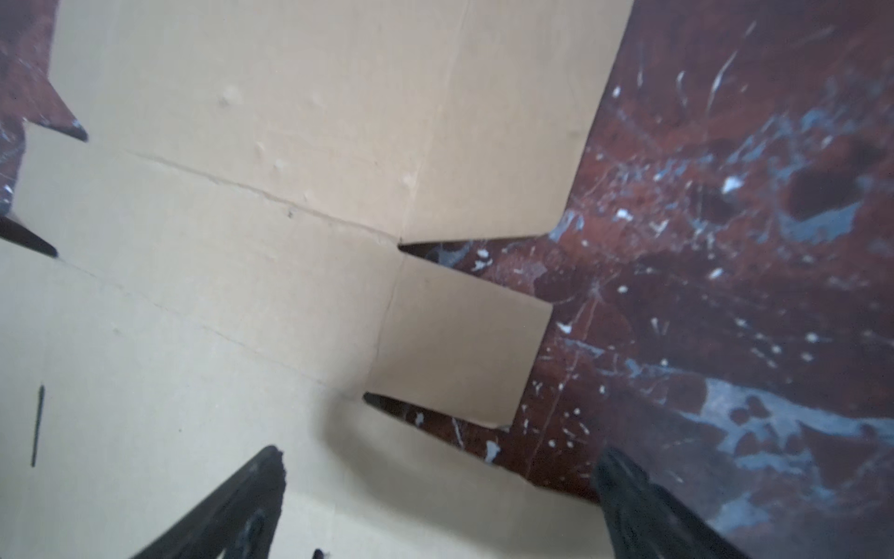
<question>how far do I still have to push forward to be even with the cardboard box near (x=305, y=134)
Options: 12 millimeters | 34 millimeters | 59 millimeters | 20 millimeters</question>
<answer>59 millimeters</answer>
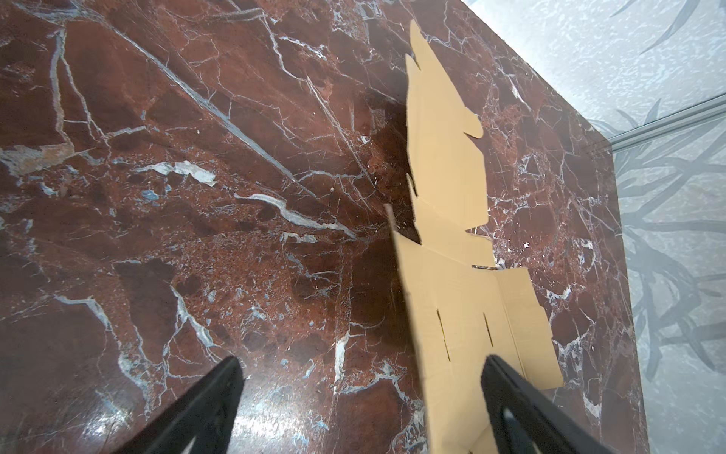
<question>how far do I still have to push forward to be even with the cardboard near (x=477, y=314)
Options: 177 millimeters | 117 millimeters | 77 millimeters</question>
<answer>177 millimeters</answer>
